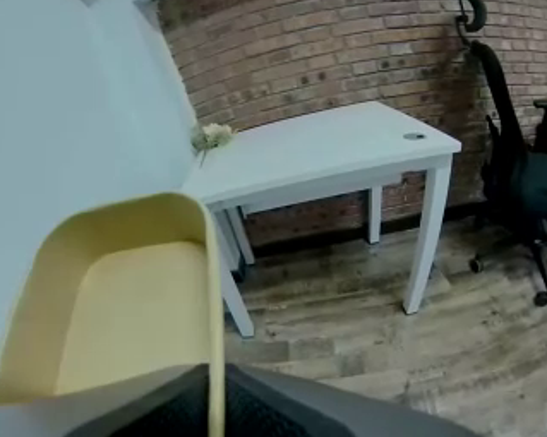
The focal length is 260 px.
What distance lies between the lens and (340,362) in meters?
0.955

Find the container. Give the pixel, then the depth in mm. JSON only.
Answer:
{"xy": [119, 309], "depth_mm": 138}

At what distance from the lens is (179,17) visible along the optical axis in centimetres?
90.7

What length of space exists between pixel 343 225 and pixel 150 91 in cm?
117.8

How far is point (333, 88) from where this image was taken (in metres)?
1.113

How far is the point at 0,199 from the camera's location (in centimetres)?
32.7

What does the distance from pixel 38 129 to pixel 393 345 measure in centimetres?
137.7

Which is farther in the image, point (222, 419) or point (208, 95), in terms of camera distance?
point (208, 95)

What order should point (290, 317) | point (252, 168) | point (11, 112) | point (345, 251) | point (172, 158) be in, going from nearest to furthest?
point (11, 112) < point (252, 168) < point (172, 158) < point (290, 317) < point (345, 251)

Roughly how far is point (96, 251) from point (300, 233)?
138.4 cm

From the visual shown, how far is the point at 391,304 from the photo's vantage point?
1129 millimetres

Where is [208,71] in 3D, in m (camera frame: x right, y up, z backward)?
(-0.263, 0.651, -1.040)

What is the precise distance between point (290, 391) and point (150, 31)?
3.980ft

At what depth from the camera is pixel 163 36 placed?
0.940m

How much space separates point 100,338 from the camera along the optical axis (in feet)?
0.418

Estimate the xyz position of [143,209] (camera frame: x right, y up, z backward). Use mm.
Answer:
(-80, 6, -147)

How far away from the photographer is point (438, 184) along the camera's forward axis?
2.403 ft

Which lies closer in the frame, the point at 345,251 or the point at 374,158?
the point at 374,158
